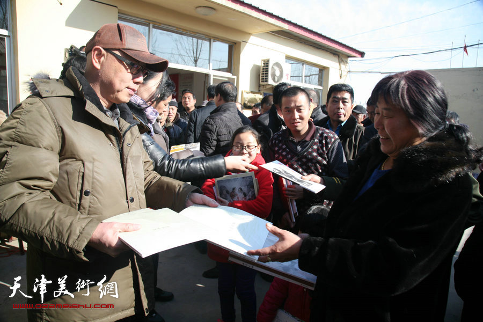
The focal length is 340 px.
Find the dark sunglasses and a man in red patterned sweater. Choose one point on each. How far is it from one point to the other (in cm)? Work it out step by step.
Dark sunglasses: at (131, 65), depth: about 111.6 cm
Man in red patterned sweater: at (305, 156), depth: about 178.0 cm
Difference across the image: about 76.1 cm
Depth difference = 178.0 - 111.6 = 66.4 cm
Distance = sqrt(difference across the image^2 + depth difference^2) = sqrt(76.1^2 + 66.4^2) = 101.0 cm
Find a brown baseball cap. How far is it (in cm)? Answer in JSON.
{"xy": [126, 45], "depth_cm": 108.7}
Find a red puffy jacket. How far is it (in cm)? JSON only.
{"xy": [245, 206], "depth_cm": 164.8}
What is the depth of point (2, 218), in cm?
88.7
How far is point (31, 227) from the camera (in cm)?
89.0
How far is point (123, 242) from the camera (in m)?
0.921
